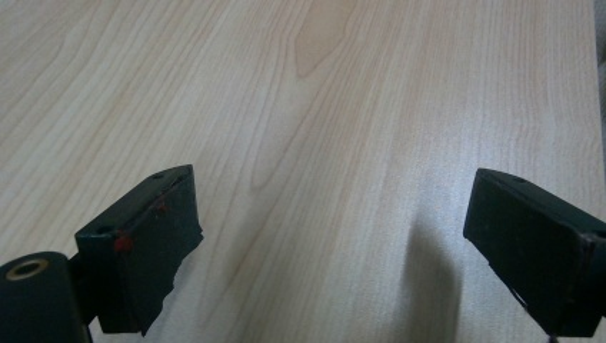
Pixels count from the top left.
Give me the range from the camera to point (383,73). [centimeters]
It's roughly 14.3 centimeters from the lens.

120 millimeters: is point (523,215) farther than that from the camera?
No.

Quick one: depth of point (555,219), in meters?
0.063 meters from the camera.

